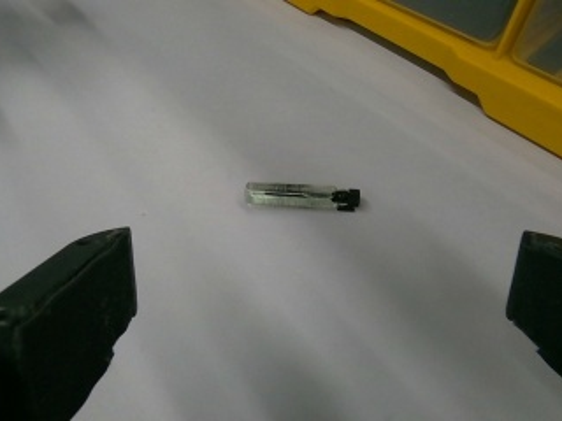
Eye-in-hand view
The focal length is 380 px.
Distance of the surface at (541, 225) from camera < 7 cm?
No.
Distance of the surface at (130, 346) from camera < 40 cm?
Yes.
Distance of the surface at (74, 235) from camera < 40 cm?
Yes.
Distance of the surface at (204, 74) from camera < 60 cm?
Yes.
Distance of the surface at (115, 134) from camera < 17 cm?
No.
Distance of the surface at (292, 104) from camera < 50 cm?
Yes.
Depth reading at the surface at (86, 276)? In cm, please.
7.0
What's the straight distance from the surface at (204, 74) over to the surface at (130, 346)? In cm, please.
16.7
